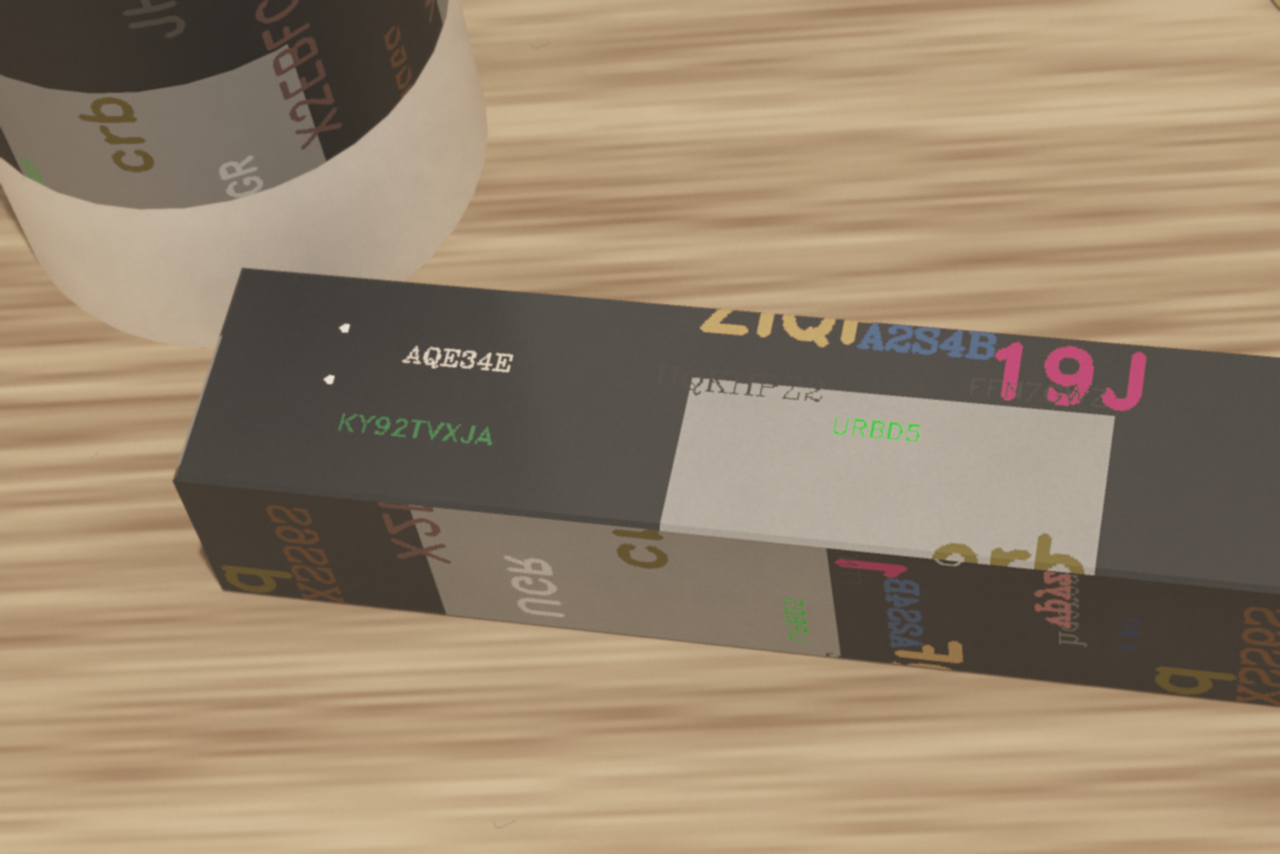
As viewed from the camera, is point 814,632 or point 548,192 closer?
point 814,632

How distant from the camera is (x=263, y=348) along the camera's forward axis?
0.487 metres

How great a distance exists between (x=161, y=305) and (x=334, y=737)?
3.45 inches

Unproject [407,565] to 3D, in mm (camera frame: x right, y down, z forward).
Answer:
(-37, 22, 483)

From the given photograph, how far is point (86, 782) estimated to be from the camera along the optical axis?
0.486 metres

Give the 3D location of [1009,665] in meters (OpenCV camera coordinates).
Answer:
(0.058, 0.037, 0.473)

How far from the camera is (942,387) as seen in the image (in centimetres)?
46.6

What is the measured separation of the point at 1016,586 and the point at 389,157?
0.443 ft

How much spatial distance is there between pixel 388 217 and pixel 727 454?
0.090 meters

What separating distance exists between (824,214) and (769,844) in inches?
4.83

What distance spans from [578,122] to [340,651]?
11.5cm

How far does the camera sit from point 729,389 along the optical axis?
471 mm

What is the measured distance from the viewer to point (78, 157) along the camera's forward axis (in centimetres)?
49.1

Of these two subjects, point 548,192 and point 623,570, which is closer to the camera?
point 623,570

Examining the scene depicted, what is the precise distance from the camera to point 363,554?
1.585 feet

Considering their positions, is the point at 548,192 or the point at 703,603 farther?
the point at 548,192

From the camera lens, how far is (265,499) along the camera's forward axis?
0.474 m

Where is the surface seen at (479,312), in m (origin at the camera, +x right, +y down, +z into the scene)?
(-0.026, -0.018, 0.485)

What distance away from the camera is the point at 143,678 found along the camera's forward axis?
496 millimetres

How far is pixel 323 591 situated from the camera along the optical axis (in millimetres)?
496

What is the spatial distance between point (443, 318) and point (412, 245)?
0.049m
